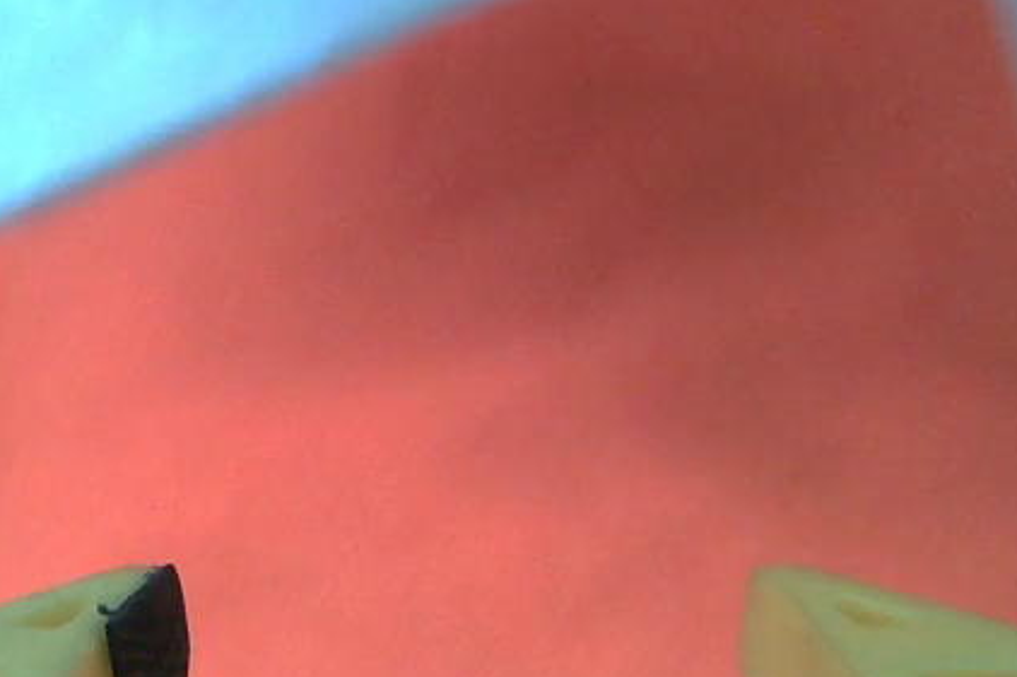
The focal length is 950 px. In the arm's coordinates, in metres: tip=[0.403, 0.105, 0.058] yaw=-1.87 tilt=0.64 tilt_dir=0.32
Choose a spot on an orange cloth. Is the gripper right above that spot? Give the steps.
Orange cloth: at (504, 367)
Spot straight below the gripper: (593, 513)
Gap right in the image ≈ -0.014 m
Gap up in the image ≈ 0.021 m
Image right, in the arm's axes = (cos(yaw), sin(yaw)) = (cos(-1.87), sin(-1.87)) = (-0.295, -0.956)
Image up, in the arm's axes = (-sin(yaw), cos(yaw)) = (0.956, -0.295)
Move = gap right × image right + gap up × image up = -0.014 × (-0.295, -0.956) + 0.021 × (0.956, -0.295) = (0.024, 0.007) m
Target = tip + move = (0.403, 0.105) + (0.024, 0.007) = (0.427, 0.112) m
Length of the move = √(0.024² + 0.007²) = 0.025 m
Lined up (within 0.02 m)? 0.025 ≥ 0.02, so no
